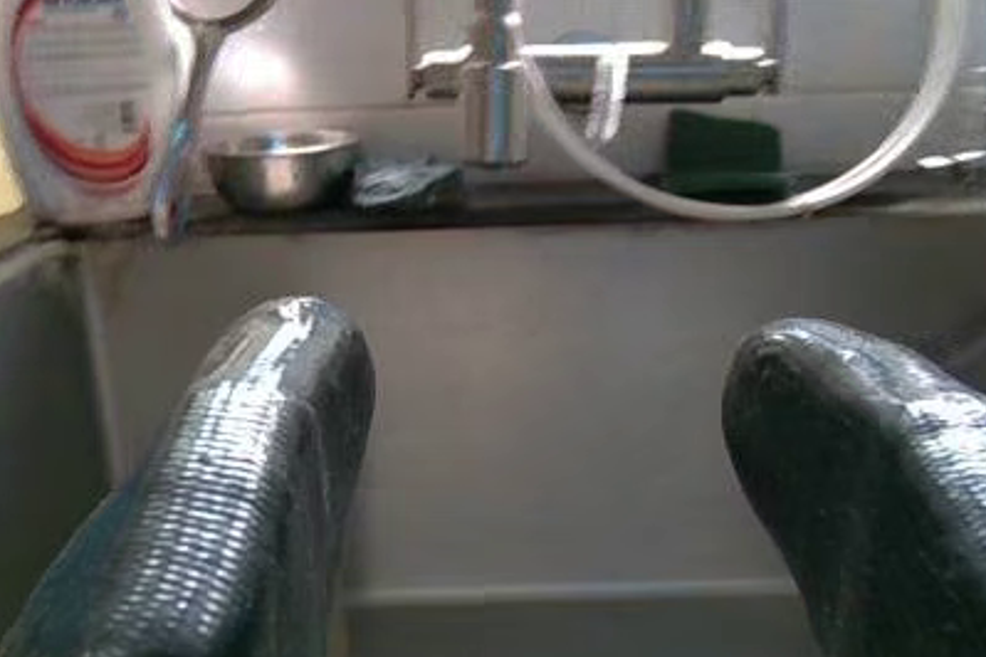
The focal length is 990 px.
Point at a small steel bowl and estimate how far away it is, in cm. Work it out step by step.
Location: (278, 169)
Endpoints: (211, 175), (352, 169)
Size in the image = sqrt((352 - 211)^2 + (175 - 169)^2) = 141 px
Actual size: about 7.1 cm
Depth = focal length * actual size / size in the image = 990 * 7.1 / 141 = 49.9 cm
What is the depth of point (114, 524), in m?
0.06
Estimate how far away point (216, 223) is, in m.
0.50
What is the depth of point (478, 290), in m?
0.51
